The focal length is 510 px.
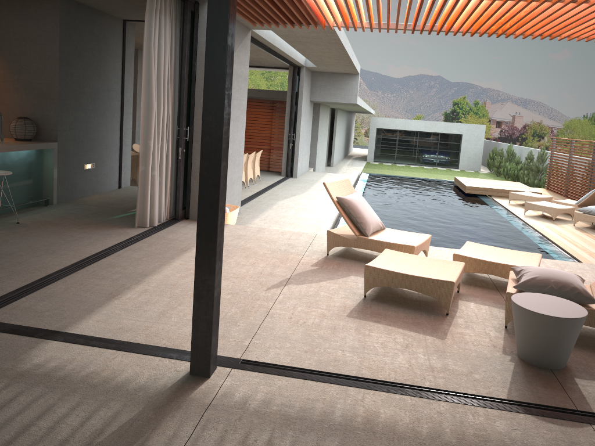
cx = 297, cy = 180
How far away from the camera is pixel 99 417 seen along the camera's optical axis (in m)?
2.51

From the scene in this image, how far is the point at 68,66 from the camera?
293 inches

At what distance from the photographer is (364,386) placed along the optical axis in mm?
2976

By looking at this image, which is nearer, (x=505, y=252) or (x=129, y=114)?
(x=505, y=252)

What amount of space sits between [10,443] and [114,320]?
1.42 m

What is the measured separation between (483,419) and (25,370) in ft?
8.31

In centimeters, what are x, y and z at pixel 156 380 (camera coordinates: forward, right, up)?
(288, -79, -113)

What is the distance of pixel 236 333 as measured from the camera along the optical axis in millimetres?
3624

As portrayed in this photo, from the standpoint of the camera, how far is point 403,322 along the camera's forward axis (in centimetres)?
403

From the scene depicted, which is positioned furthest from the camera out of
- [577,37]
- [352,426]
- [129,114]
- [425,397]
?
[129,114]

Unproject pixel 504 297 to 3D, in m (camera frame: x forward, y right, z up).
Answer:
(4.82, 1.94, -1.10)

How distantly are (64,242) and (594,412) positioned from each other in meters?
4.98

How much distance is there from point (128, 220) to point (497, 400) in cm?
517

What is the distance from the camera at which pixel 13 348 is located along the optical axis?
10.3ft

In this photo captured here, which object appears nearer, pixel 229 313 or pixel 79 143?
pixel 229 313

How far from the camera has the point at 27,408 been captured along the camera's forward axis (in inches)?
100

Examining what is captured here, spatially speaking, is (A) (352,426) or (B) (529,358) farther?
(B) (529,358)

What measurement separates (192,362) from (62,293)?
174cm

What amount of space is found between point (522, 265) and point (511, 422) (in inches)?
97.8

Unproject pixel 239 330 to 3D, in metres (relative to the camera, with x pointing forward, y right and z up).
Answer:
(3.68, -0.41, -1.08)

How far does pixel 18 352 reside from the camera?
3090 mm

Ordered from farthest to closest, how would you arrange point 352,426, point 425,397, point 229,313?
point 229,313 > point 425,397 > point 352,426

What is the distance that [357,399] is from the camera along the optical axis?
9.31 ft
